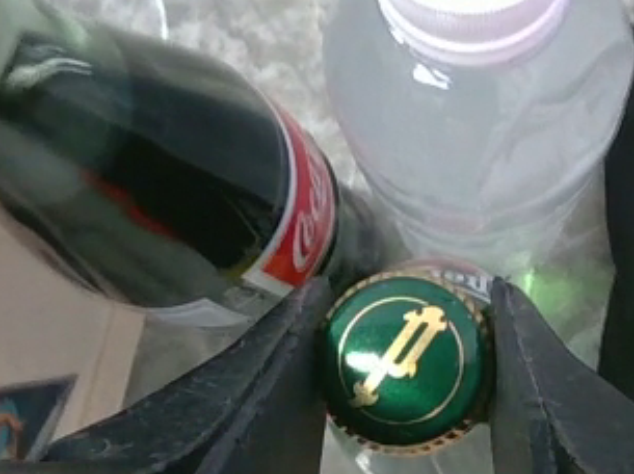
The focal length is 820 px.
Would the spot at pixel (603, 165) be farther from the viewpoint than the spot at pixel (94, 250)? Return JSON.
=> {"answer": true}
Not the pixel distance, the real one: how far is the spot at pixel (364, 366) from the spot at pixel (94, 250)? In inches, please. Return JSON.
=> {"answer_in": 2.0}
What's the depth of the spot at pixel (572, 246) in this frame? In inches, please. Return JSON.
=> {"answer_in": 11.7}
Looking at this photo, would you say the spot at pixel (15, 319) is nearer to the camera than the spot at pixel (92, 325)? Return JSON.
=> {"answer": true}
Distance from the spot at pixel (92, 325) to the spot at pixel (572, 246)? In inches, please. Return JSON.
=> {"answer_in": 6.9}
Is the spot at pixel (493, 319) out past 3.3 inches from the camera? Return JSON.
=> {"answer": true}
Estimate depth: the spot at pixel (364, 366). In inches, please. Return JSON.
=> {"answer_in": 5.0}
